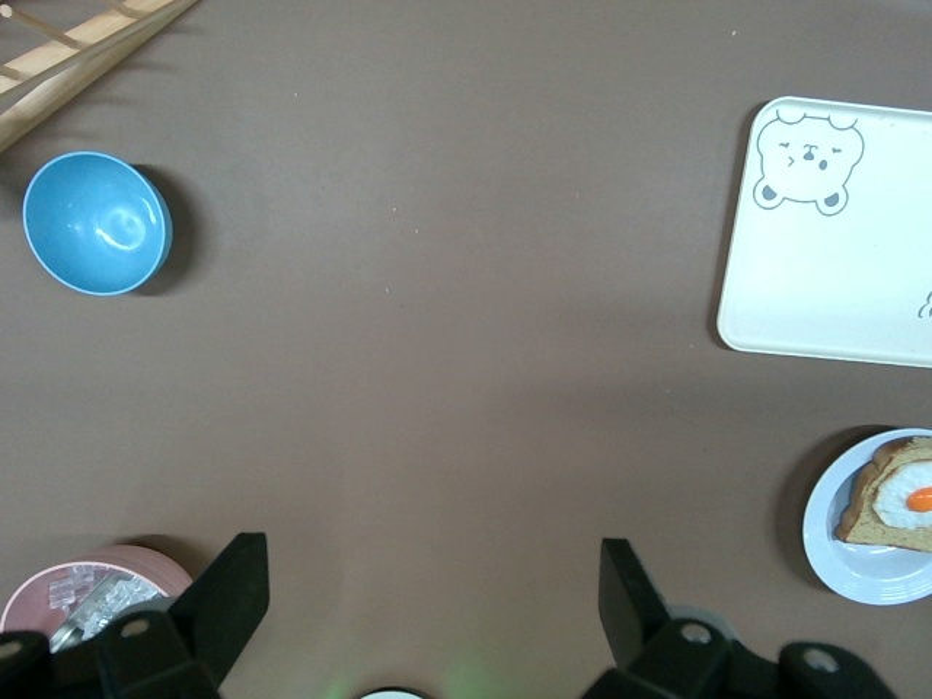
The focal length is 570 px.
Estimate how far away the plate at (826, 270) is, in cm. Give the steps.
Physical span ≈ 27.1 cm
Edges: (823, 358), (845, 104)
Span in the image = √((845 - 823)² + (358 - 104)²) = 255 px
Distance = focal length · physical span / span in the image = 570 · 27.1 / 255 = 60.6 cm
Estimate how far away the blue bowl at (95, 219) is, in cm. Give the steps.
Physical span ≈ 13.3 cm
Edges: (48, 270), (141, 177)
Span in the image = √((141 - 48)² + (270 - 177)²) = 132 px
Distance = focal length · physical span / span in the image = 570 · 13.3 / 132 = 57.4 cm
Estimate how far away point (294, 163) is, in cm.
58.3
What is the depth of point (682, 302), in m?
0.623
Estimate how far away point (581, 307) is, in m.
0.621
